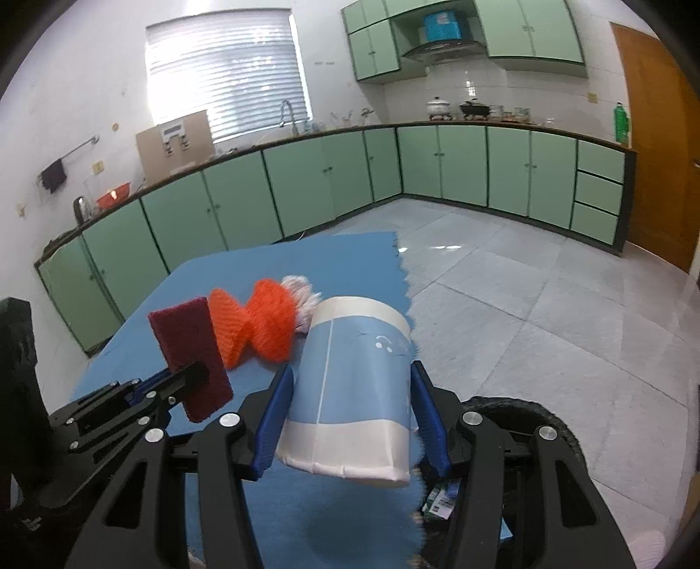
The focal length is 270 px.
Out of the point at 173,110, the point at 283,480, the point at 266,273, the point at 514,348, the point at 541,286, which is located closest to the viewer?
the point at 283,480

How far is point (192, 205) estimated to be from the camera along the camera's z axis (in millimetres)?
1367

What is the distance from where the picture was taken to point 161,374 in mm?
136

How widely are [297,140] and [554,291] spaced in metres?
1.837

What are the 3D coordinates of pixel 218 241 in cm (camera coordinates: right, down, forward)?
(-85.9, -36.2, 157.0)

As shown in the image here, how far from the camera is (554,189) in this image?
4.444ft

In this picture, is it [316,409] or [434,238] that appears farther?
[434,238]

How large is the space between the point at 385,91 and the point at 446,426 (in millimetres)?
3429

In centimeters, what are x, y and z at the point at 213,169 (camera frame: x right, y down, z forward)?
(-84.7, -78.7, 136.8)

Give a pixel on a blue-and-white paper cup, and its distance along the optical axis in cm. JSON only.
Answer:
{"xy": [355, 385], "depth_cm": 8.4}

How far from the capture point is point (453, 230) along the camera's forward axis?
5.629ft

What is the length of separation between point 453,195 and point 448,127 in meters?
0.607

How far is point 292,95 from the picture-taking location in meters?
1.904

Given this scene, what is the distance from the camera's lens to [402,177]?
7.911 ft

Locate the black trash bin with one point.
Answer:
(556, 420)

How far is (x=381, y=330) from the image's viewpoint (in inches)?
3.93

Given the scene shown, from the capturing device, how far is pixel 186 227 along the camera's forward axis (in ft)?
4.570

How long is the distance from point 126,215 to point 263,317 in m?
1.516

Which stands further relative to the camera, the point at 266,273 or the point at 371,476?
the point at 266,273
